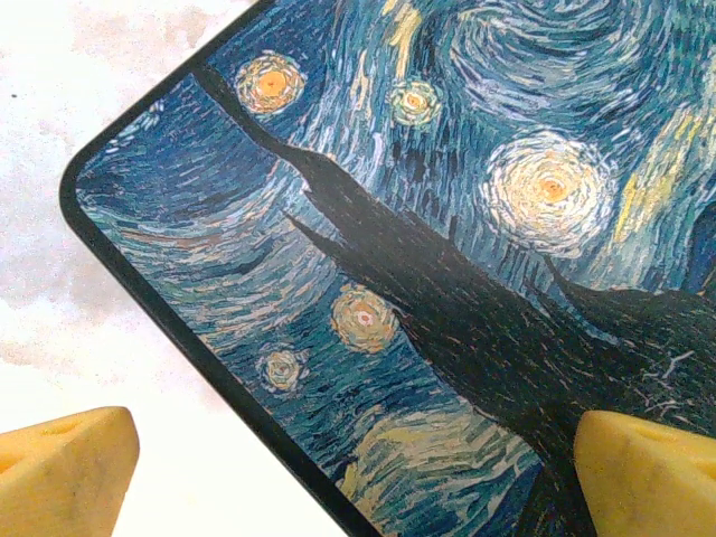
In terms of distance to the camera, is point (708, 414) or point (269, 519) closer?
point (708, 414)

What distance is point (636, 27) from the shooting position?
111 millimetres

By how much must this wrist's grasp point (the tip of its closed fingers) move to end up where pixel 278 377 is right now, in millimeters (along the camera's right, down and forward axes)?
(-17, -11, 3)

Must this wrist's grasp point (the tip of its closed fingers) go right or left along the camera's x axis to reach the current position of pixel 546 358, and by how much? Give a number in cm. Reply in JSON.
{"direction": "right", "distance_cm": 4.3}

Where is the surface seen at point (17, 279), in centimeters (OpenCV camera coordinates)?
(-14.5, 0.3, 18.9)

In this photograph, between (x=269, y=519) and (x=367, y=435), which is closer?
(x=367, y=435)

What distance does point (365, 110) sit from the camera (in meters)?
0.109

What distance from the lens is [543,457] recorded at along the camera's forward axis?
0.093 metres

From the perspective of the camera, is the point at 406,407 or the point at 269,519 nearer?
the point at 406,407

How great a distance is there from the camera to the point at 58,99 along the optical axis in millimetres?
205

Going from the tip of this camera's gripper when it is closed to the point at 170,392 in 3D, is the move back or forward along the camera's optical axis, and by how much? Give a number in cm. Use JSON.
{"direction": "forward", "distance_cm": 8.6}

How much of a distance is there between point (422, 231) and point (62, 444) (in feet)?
0.267

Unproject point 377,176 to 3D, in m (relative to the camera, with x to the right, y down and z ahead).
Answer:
(0.006, -0.023, 0.105)

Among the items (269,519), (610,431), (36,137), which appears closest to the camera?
(610,431)

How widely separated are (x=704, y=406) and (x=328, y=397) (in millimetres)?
82

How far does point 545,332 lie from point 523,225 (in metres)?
0.025

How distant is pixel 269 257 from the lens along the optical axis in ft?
0.334

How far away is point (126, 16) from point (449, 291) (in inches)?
8.51

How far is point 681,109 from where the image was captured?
0.351 feet

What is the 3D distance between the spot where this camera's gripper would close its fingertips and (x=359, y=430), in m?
0.002

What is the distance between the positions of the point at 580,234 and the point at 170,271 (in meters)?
0.095

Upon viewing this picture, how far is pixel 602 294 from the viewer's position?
0.325 feet

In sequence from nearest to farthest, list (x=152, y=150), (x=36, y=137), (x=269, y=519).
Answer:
(x=152, y=150)
(x=269, y=519)
(x=36, y=137)

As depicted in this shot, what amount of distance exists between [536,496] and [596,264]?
0.053 metres

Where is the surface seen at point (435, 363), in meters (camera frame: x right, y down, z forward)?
(0.019, 0.020, 0.097)

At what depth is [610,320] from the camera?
9.8 centimetres

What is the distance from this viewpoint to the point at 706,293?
0.324ft
